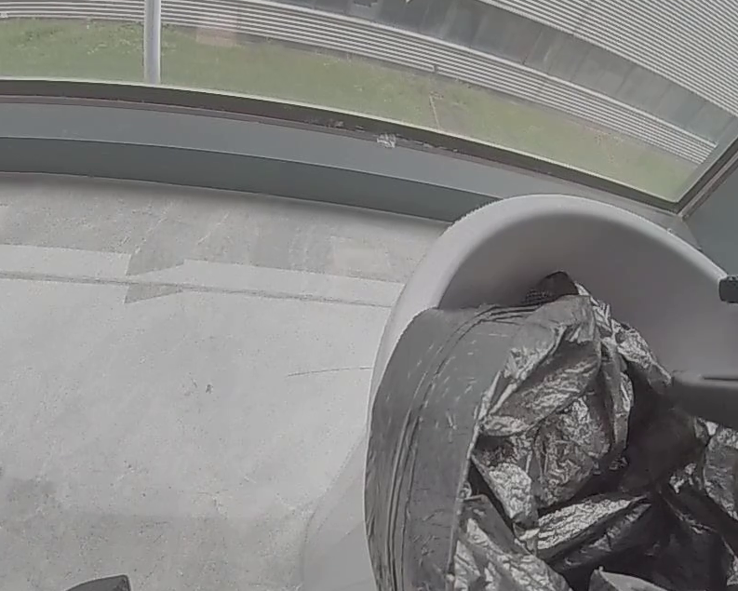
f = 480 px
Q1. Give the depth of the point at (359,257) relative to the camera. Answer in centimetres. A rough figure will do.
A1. roughly 47 cm

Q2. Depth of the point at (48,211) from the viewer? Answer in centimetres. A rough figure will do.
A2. roughly 40 cm

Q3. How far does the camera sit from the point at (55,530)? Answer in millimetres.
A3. roughly 253 mm

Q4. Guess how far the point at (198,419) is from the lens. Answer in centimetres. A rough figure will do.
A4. roughly 33 cm

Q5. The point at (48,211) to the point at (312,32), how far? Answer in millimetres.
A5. roughly 304 mm

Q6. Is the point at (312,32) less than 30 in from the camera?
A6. yes

